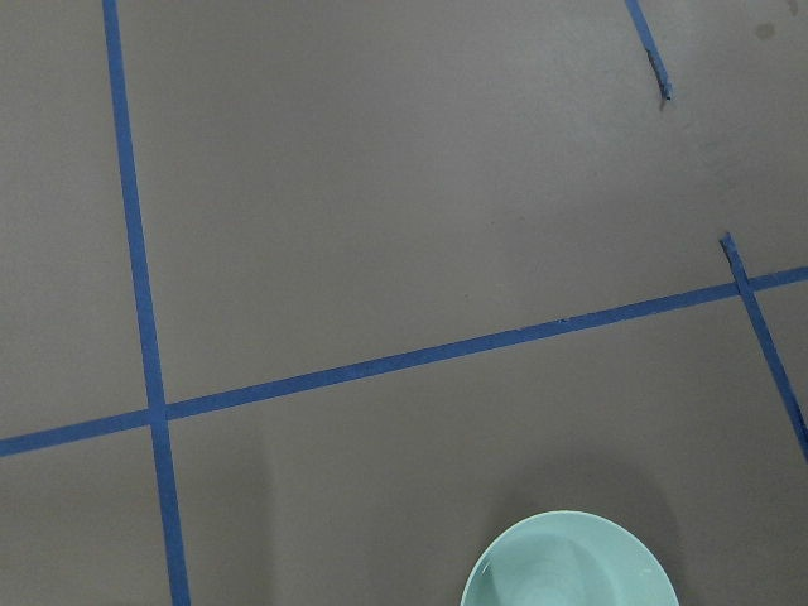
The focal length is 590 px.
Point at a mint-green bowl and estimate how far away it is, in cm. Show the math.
Location: (559, 558)
Endpoints: (480, 558), (654, 558)
Size in pixels = 654 - 480 = 174 px
True size ≈ 9.8 cm
Depth = focal length * true size / size in pixels = 590 * 9.8 / 174 = 33.2 cm
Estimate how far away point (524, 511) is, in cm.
35.6
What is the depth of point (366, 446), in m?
0.359
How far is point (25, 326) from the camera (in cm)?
36.2
